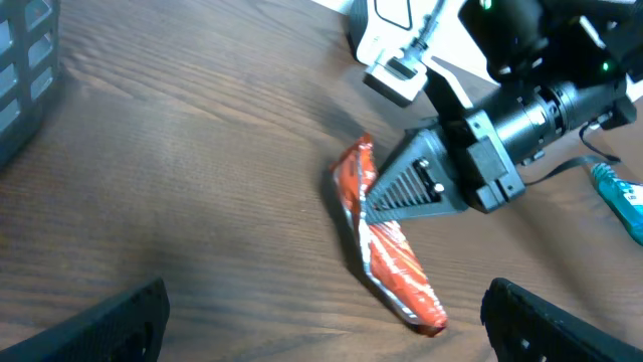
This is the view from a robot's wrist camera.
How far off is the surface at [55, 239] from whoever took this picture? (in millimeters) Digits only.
185
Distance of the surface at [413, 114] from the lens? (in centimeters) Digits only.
47.2
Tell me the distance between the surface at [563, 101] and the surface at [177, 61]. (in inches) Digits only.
12.8
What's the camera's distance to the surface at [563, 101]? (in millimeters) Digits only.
218
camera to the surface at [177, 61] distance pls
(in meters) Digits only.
0.317
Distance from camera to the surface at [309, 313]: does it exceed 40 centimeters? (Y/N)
N
